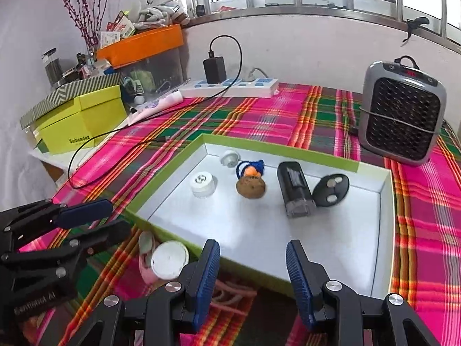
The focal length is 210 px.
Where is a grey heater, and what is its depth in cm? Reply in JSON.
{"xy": [403, 115], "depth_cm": 20.4}
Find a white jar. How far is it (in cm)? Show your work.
Pixel: (202, 184)
Opposite edges: (199, 171), (208, 196)
Span in pixels = √((208 - 199)² + (196 - 171)²) = 27 px
Physical span ≈ 3.0 cm
Distance = focal length × physical span / span in pixels = 210 × 3.0 / 27 = 23.3 cm
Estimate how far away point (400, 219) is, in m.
0.188
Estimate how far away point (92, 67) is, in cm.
47.6
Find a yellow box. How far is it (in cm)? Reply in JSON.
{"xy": [79, 122], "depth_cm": 34.7}
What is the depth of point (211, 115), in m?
0.398
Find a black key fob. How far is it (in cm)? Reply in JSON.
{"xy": [332, 187], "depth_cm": 20.0}
